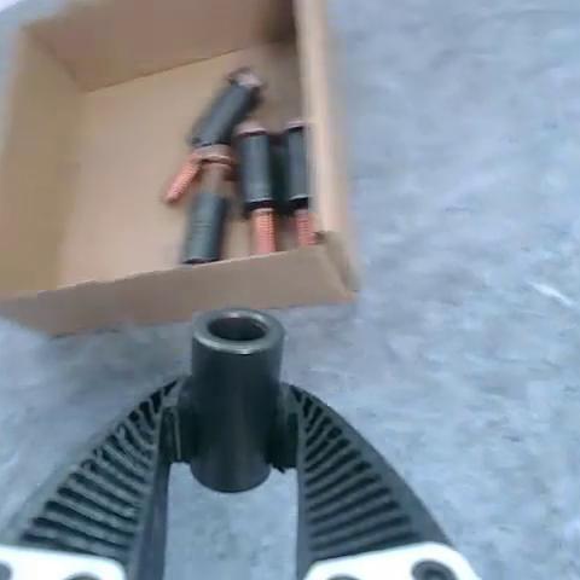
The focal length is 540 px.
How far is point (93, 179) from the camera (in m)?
0.284
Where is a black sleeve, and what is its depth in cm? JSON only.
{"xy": [228, 387], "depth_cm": 10.8}
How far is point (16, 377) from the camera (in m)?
0.255
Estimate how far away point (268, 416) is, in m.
0.115
